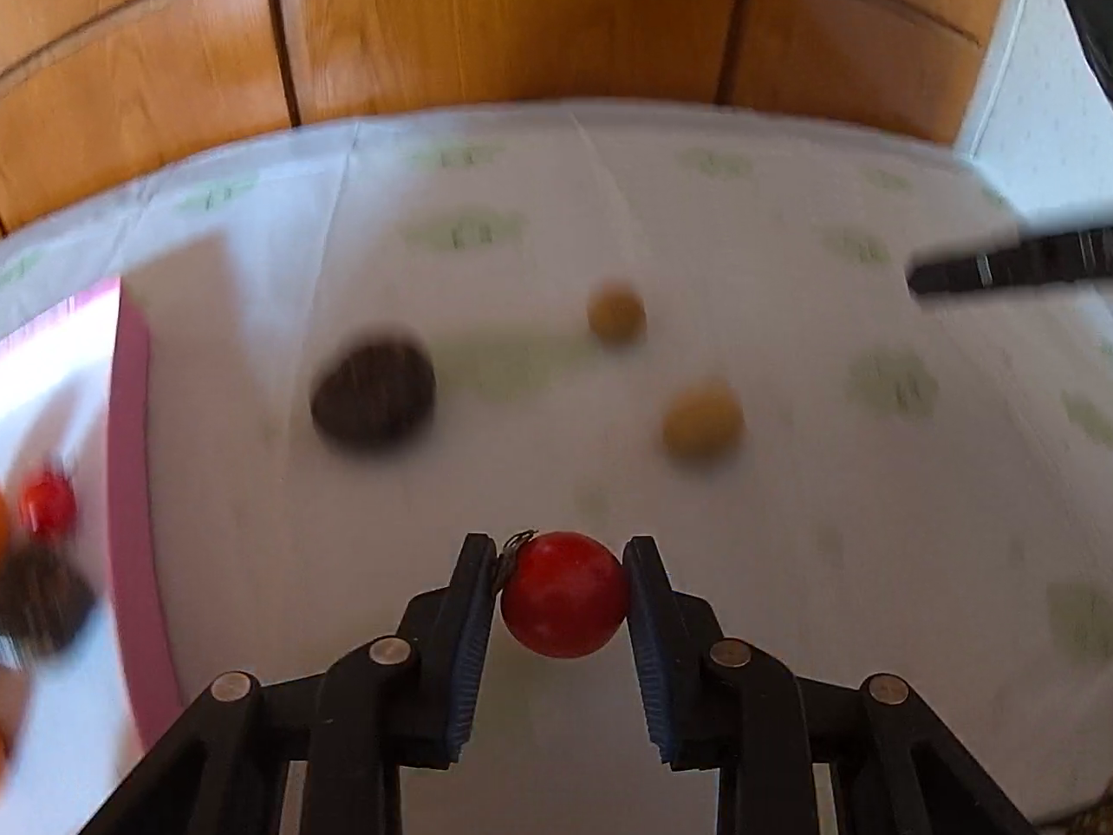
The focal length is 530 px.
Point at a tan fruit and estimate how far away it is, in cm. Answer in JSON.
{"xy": [702, 425], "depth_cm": 17.0}
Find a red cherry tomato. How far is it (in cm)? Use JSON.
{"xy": [568, 590], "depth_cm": 10.0}
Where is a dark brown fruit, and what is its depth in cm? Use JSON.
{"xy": [375, 397], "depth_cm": 16.1}
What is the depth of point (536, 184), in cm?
29.5
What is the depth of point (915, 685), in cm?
12.6
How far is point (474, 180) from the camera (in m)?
0.295
